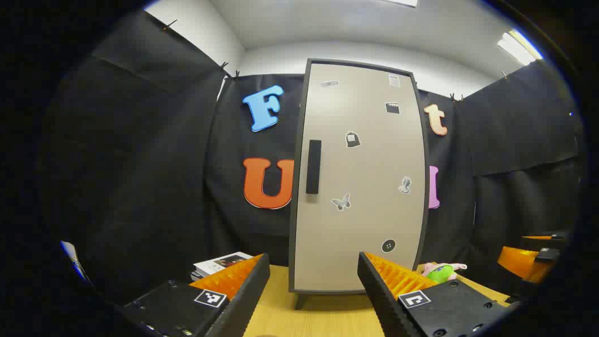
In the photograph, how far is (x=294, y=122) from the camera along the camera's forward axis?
1.02 meters

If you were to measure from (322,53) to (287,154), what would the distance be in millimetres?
1420

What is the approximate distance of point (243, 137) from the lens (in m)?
1.02

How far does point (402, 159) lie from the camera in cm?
44.6

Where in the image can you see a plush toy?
(442, 271)

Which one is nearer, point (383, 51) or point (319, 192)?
point (319, 192)

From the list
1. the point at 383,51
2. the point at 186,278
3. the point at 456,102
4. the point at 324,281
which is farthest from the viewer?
the point at 383,51

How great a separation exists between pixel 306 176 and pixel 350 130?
185 millimetres

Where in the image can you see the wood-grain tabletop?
(327,321)

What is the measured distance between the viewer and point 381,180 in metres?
0.44

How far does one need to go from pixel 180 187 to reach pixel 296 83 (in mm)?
1006

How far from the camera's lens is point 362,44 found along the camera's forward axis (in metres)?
1.47

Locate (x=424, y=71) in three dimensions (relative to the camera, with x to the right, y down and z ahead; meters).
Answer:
(1.177, -1.124, 1.212)

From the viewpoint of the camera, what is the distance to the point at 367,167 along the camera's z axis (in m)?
0.45

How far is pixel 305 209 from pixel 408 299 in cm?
40.1

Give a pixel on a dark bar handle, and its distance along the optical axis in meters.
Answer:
(313,167), 0.460 meters

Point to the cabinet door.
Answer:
[358,180]

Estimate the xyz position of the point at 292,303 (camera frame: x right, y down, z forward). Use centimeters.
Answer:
(-4.3, 54.2, 47.3)

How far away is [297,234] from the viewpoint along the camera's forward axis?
442 mm

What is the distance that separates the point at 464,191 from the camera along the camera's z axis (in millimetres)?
805

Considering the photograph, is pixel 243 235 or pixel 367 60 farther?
pixel 367 60
